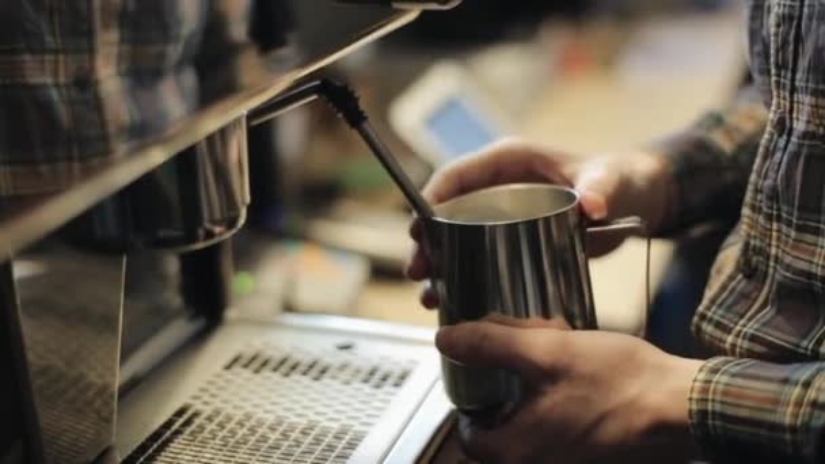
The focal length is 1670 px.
<question>Has the stainless steel milk pitcher at pixel (509, 273) got more than 0.4 m of space between it and the camera?
(A) Yes (B) No</question>
<answer>A</answer>
<question>What's the camera depth reading for the steam wand at pixel (353, 121)?
(A) 0.854 m (B) 0.393 m</question>
<answer>A</answer>
<question>distance camera point (476, 329)
(A) 0.841 m (B) 1.326 m</question>
<answer>A</answer>
<question>What's the depth to point (208, 37)?
(A) 0.884 m (B) 0.482 m</question>
<answer>A</answer>
<question>How far would I have to move to get from point (208, 37) to point (250, 390) in a straight line?
(A) 0.095 m (B) 0.199 m (C) 0.874 m (D) 0.417 m</question>
<answer>B</answer>
